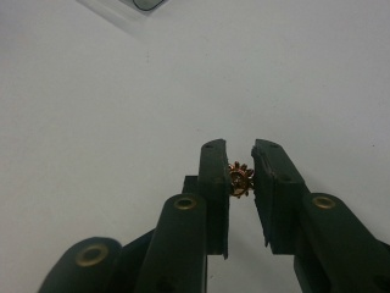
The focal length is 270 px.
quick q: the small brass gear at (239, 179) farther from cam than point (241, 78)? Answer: No
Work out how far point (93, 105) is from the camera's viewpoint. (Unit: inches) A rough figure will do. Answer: ~8 in
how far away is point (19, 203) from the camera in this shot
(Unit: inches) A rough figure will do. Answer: ~7 in
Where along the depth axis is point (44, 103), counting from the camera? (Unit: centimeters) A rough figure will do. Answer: ~21 cm
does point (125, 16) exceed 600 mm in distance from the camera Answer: No
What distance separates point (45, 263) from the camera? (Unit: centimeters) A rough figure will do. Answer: ~15 cm
